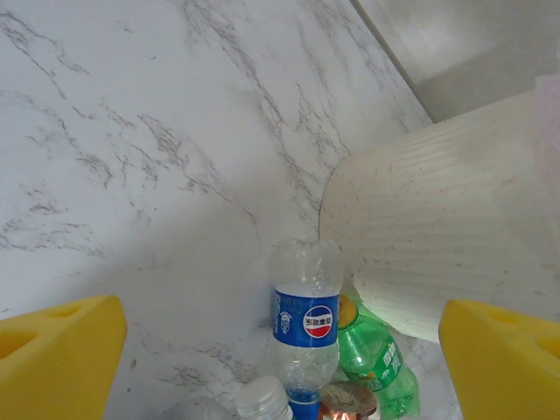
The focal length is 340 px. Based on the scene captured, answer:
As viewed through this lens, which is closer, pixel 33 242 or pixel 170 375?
pixel 33 242

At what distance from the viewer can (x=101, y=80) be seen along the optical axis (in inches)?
9.48

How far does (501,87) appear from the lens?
53.8cm

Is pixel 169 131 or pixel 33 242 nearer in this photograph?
pixel 33 242

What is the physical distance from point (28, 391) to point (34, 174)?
0.189 m

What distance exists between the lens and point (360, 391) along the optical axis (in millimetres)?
318

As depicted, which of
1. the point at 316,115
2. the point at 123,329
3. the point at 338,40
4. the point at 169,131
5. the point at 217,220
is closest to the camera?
the point at 123,329

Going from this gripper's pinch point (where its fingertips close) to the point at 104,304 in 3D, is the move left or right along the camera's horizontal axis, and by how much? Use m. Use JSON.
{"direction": "left", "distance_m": 0.045}

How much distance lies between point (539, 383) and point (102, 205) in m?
0.242

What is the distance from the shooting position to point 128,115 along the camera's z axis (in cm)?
25.1

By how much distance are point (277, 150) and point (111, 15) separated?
17.7cm

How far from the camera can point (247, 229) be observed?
1.019 ft

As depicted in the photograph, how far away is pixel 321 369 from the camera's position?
0.283 metres

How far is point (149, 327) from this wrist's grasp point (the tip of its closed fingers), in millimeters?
185

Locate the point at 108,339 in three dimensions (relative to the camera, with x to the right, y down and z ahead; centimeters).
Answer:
(-4.4, 3.4, 8.8)

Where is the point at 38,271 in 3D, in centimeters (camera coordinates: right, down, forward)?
(-14.5, 3.8, 20.5)

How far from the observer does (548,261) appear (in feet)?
0.693

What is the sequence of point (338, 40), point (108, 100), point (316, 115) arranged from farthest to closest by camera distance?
point (338, 40) > point (316, 115) > point (108, 100)

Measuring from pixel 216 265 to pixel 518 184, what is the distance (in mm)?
229

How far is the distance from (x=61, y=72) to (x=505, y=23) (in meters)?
0.529

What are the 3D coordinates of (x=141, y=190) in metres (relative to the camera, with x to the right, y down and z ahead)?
(-0.101, -0.013, 0.251)

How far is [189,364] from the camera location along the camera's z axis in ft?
0.858

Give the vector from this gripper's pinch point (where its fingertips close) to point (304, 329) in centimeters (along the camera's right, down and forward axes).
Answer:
(1.9, 6.8, 18.2)

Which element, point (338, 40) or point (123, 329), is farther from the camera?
point (338, 40)

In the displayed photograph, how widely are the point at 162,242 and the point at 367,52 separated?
1.296 ft

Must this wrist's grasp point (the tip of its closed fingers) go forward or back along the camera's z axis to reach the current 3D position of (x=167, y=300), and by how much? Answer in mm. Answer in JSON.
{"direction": "forward", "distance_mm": 160}

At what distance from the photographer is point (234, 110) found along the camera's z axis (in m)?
0.315
